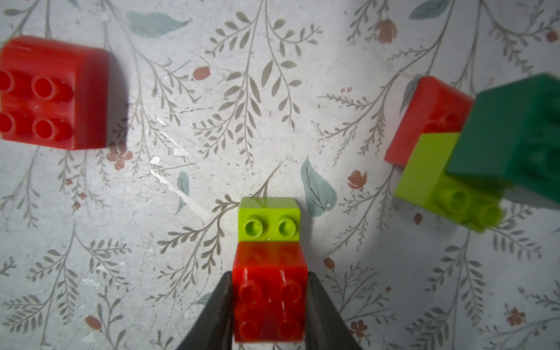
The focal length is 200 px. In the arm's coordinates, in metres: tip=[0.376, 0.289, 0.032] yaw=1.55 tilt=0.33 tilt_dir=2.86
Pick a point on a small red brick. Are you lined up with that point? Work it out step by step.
Small red brick: at (269, 302)
Where the gripper would land: (272, 283)
Offset right in the picture ~ -0.003 m
Offset up in the picture ~ -0.001 m
Picture right, in the arm's axes = (cos(yaw), sin(yaw)) = (cos(1.55), sin(1.55)) = (0.021, 1.000)
Picture up, in the arm's axes = (-sin(yaw), cos(yaw)) = (-1.000, 0.021)
Move = offset right * picture right + offset up * picture up = -0.003 * (0.021, 1.000) + (-0.001) * (-1.000, 0.021) = (0.001, -0.003) m
New position = tip + move = (0.376, 0.289) + (0.001, -0.003) = (0.377, 0.286) m
Length of the move = sqrt(0.001**2 + (-0.003)**2) = 0.003 m
Lined up (within 0.02 m)? 0.003 < 0.02, so yes
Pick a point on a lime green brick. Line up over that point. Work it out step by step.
Lime green brick: at (269, 220)
Where the gripper would land: (272, 283)
Offset right in the picture ~ -0.002 m
Offset up in the picture ~ 0.026 m
Picture right, in the arm's axes = (cos(yaw), sin(yaw)) = (cos(1.55), sin(1.55)) = (0.021, 1.000)
Picture up, in the arm's axes = (-sin(yaw), cos(yaw)) = (-1.000, 0.021)
Move = offset right * picture right + offset up * picture up = -0.002 * (0.021, 1.000) + 0.026 * (-1.000, 0.021) = (-0.026, -0.001) m
New position = tip + move = (0.376, 0.289) + (-0.026, -0.001) = (0.350, 0.288) m
Length of the move = sqrt((-0.026)**2 + (-0.001)**2) = 0.026 m
Lined up before the move (within 0.02 m)? 0.026 >= 0.02, so no
